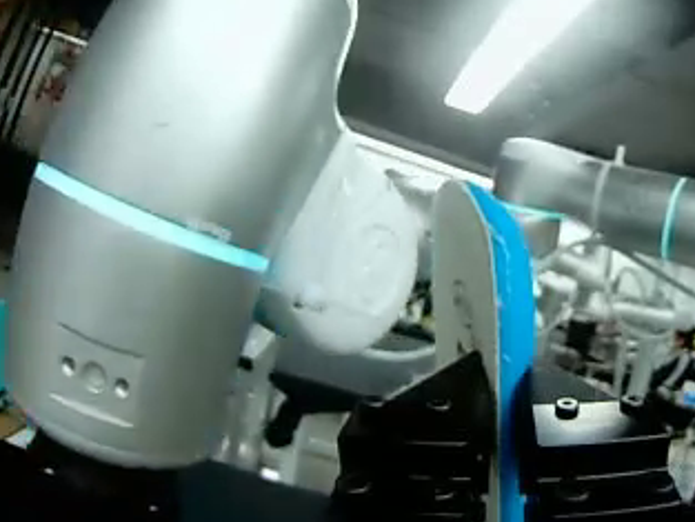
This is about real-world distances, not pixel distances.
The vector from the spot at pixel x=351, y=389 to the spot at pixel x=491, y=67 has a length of 191 cm.
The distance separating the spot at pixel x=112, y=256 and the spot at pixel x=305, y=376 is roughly 128 cm.
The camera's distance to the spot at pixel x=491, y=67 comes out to 234 cm.
